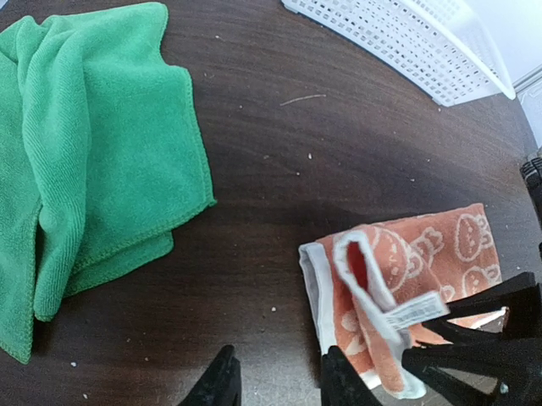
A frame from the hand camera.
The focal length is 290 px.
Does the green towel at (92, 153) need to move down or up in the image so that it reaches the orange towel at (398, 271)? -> down
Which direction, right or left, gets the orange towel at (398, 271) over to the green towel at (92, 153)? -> left
